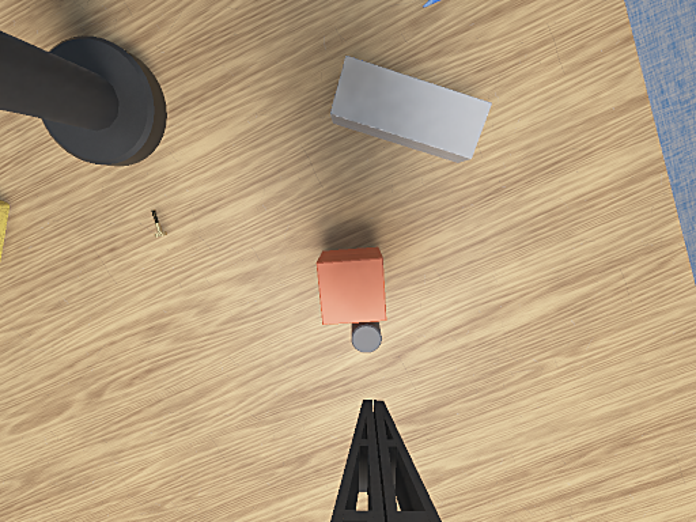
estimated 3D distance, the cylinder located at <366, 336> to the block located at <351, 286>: 2.2 inches
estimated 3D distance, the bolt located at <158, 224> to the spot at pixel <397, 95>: 8.5 inches
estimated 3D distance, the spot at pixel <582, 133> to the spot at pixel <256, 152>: 10.3 inches
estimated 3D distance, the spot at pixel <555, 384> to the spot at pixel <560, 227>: 5.8 inches
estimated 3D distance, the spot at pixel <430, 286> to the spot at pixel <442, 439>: 6.2 inches
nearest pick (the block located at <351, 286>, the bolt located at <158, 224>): the block
